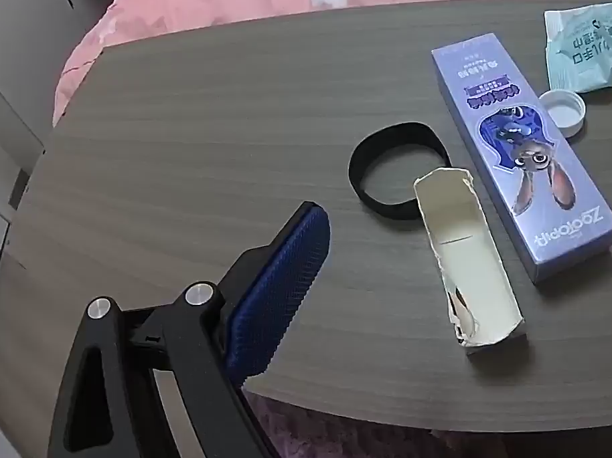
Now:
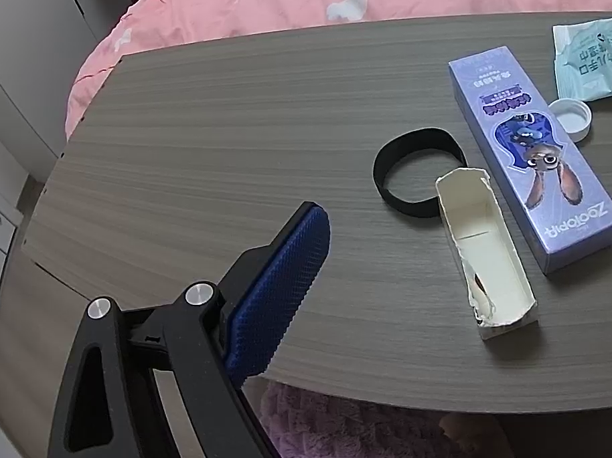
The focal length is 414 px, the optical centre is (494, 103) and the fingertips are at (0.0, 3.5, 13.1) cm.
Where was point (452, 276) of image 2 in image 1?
[433, 284]
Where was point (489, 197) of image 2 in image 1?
[473, 200]
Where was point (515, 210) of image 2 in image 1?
[502, 214]
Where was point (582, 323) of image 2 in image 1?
[574, 337]
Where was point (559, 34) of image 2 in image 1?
[551, 20]
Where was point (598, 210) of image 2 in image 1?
[593, 215]
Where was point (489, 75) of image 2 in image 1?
[475, 65]
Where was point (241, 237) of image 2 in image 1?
[221, 238]
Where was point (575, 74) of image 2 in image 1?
[568, 63]
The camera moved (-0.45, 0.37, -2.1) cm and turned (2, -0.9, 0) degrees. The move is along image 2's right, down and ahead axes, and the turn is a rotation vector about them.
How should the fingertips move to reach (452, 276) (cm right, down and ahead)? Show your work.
Same point in image 1: (433, 284)
Lens distortion: too large to triangulate
Estimated depth ≈ 20.9 cm
Right of the camera ≈ -2.3 cm
Down from the camera ≈ 9.4 cm
Offset = (right, down, depth) - fingertips = (-2.3, 9.4, 20.9) - (0.0, 3.5, 13.1) = (-2.3, 5.9, 7.8) cm
Is that point where the fingertips would close? no
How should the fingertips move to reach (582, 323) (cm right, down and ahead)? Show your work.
Same point in image 1: (574, 337)
Lens distortion: too large to triangulate
Estimated depth ≈ 18.6 cm
Right of the camera ≈ 4.5 cm
Down from the camera ≈ 11.3 cm
Offset = (right, down, depth) - fingertips = (4.5, 11.3, 18.6) - (0.0, 3.5, 13.1) = (4.5, 7.8, 5.5) cm
Is that point where the fingertips would close? no
